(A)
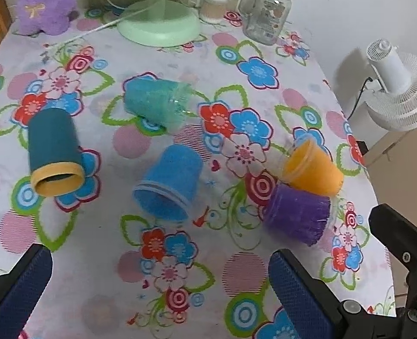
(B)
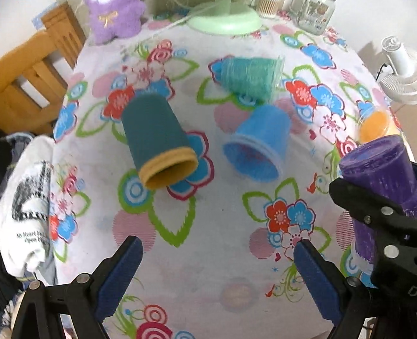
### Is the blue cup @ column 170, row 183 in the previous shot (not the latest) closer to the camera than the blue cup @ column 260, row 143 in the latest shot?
nope

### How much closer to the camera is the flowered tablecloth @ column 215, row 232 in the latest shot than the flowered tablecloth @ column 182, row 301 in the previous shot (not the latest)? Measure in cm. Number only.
6.3

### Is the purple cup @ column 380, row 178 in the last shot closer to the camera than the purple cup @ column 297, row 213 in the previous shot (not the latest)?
yep

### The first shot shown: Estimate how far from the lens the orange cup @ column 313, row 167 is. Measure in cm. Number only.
33.2

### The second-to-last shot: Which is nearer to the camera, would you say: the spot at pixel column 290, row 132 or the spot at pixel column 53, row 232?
spot at pixel column 53, row 232

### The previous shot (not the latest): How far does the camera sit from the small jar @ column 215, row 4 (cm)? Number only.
49.2

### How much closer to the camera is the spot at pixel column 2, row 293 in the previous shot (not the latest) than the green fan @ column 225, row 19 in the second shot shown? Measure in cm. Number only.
27.2

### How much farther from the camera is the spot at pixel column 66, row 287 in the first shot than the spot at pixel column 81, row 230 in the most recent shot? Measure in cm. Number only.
3.8

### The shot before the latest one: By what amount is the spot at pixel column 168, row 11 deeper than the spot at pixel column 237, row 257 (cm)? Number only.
17.5

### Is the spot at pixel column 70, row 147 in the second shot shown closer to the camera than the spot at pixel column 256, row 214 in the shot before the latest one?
yep

